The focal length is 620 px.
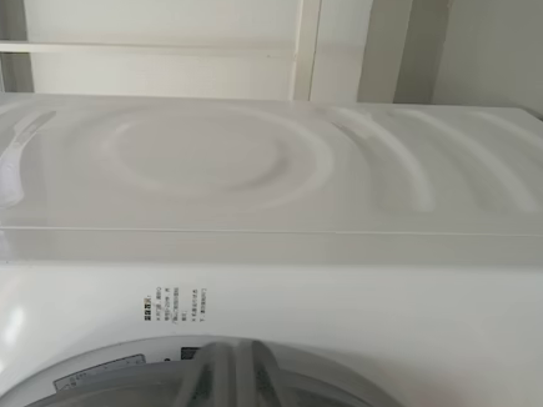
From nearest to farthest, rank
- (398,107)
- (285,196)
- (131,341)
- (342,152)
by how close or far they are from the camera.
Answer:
(131,341), (285,196), (342,152), (398,107)

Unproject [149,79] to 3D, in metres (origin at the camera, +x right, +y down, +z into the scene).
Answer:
(-0.219, -0.223, 1.111)

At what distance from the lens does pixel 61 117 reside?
647 millimetres

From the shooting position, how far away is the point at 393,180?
0.557 metres

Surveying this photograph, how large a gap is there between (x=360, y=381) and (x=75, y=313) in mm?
211

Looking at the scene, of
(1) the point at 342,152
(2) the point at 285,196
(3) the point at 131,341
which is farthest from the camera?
(1) the point at 342,152

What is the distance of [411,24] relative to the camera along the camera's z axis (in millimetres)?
989

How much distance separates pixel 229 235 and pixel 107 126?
251mm

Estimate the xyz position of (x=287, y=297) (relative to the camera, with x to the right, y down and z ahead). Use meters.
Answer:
(0.012, 0.065, 0.422)

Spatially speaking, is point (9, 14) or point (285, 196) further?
point (9, 14)

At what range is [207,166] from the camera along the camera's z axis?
1.835ft

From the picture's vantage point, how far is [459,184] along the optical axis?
0.559 metres

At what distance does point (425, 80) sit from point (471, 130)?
1.192ft

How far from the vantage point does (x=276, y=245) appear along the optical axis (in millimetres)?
443

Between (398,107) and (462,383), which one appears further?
(398,107)

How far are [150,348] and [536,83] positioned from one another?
581mm

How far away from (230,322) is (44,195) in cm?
19.2

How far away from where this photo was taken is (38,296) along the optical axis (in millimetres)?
407

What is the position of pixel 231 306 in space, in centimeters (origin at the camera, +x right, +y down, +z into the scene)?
(-2.7, 7.1, 42.1)

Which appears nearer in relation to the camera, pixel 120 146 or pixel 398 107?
pixel 120 146

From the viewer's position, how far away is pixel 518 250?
457 millimetres

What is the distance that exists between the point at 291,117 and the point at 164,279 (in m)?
0.330

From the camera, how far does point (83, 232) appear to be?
17.39 inches
